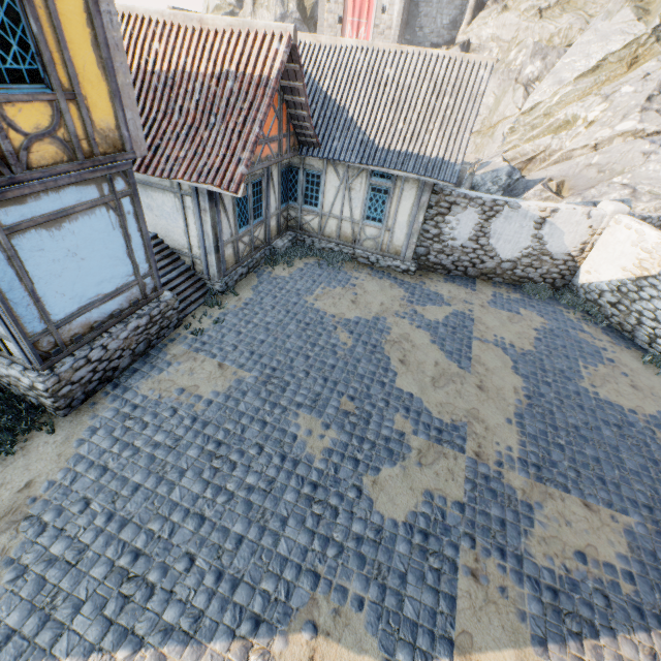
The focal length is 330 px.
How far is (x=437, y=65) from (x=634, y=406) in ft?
36.7

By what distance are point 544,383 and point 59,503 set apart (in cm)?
1057

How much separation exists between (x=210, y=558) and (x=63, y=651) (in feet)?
5.89

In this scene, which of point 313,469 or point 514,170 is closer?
point 313,469

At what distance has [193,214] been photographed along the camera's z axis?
8789 mm

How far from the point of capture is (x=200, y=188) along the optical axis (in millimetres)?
8297

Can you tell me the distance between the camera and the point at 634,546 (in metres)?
5.71

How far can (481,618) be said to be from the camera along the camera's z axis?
4.73 m

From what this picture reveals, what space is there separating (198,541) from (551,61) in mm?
37623

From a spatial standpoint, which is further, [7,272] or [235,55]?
[235,55]

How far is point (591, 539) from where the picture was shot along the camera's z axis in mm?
5730

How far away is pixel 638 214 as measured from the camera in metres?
11.2

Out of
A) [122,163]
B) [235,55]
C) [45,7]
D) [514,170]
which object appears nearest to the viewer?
[45,7]

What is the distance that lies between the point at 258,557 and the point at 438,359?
243 inches

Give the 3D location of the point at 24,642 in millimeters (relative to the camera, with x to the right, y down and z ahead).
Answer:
(-3761, 3837, 4059)

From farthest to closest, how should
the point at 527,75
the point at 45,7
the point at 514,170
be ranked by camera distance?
1. the point at 527,75
2. the point at 514,170
3. the point at 45,7

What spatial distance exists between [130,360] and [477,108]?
11.8 metres

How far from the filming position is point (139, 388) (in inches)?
281

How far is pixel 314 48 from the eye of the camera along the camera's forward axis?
36.7ft

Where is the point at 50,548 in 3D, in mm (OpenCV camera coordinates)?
(-4076, 3176, 4805)

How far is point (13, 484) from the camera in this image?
213 inches

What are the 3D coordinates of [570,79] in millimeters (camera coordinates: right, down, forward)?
(17074, -17882, 23500)

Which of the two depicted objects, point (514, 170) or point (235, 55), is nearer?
point (235, 55)
